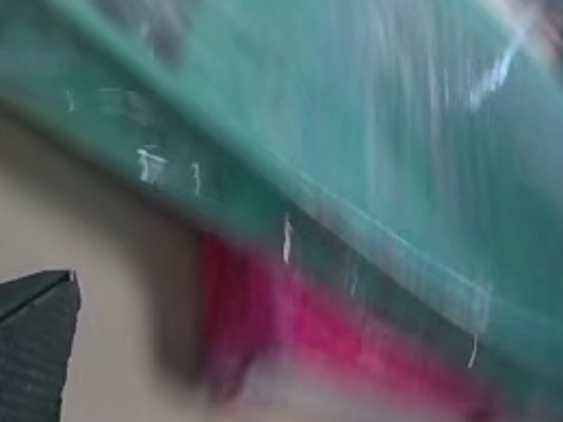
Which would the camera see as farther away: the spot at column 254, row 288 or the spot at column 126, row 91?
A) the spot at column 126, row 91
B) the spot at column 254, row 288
B) the spot at column 254, row 288
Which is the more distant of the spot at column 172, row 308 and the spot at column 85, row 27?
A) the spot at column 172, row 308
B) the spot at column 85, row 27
A) the spot at column 172, row 308
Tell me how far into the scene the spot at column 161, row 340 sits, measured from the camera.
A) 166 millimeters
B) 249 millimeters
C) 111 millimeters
A) 166 millimeters
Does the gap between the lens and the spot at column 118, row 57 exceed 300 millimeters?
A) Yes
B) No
B) No
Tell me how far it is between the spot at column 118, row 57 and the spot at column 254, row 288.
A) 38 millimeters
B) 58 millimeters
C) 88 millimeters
B) 58 millimeters
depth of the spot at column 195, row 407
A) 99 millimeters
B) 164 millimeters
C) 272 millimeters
B) 164 millimeters
